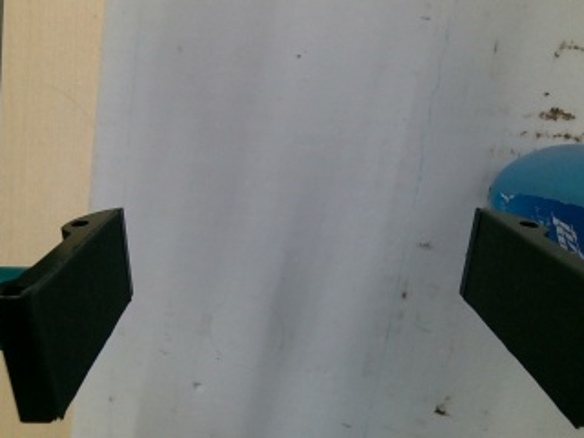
[INFO] distant one of the spot at (369, 187), the bottle located at (575, 183): The spot at (369, 187).
[INFO] the bottle located at (575, 183) ↔ the spot at (254, 385) distance: 207 millimetres.
[INFO] distance between the spot at (378, 35) and the spot at (338, 210): 99 millimetres.
